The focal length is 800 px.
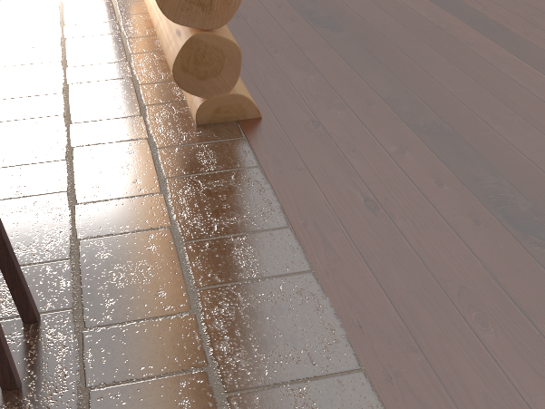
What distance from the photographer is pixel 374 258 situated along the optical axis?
2875 millimetres

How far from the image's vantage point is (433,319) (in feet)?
8.44

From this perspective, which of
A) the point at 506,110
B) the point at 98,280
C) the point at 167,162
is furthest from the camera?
the point at 506,110

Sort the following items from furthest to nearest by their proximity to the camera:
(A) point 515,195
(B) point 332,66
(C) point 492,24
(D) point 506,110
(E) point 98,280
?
(C) point 492,24
(B) point 332,66
(D) point 506,110
(A) point 515,195
(E) point 98,280

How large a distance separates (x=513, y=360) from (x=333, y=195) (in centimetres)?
110

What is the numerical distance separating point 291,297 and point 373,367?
42cm

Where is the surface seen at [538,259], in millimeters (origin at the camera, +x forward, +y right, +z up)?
(2849, 932, -193)

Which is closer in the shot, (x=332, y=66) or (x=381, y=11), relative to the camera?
(x=332, y=66)

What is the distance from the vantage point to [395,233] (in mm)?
3012

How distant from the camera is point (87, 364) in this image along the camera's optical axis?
95.0 inches

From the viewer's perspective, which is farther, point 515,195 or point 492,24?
point 492,24

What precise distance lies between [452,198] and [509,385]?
1069mm

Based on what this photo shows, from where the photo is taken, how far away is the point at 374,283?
108 inches

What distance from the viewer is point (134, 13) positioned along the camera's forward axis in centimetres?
552

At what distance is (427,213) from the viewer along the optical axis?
10.3 ft

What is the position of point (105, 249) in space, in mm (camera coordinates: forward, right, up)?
(2948, -613, -166)

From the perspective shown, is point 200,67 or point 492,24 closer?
point 200,67

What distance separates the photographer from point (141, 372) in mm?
2380

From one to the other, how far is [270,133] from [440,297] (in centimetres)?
140

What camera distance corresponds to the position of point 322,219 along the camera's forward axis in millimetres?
3105

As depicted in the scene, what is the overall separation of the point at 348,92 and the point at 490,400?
2253mm

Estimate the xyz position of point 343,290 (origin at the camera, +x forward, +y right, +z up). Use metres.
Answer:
(2.71, 0.24, -0.29)

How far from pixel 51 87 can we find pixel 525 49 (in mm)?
2733
